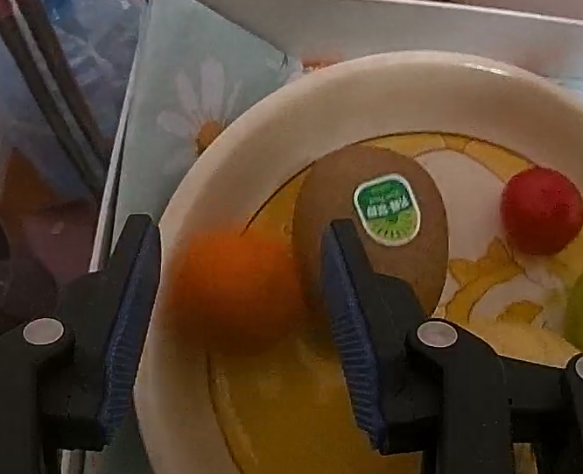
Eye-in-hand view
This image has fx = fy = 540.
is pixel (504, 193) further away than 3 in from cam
Yes.
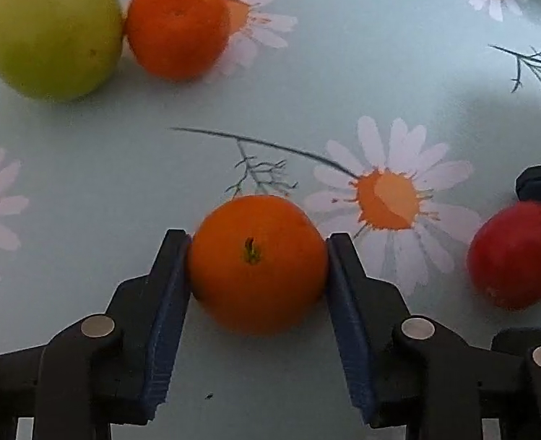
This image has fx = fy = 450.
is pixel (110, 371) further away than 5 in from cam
No.
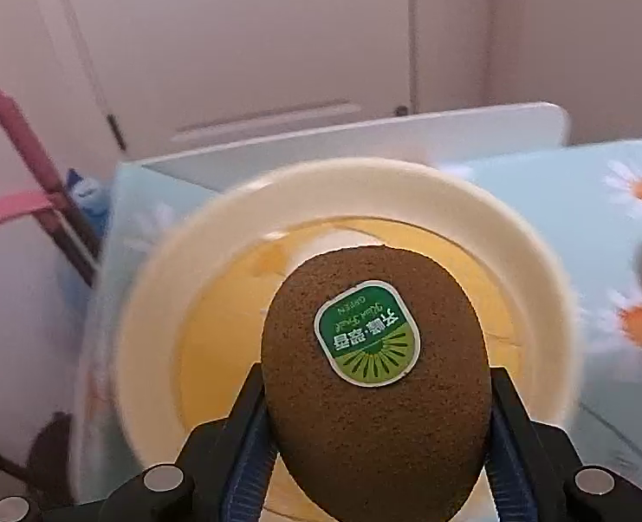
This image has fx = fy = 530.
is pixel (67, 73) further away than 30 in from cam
Yes.
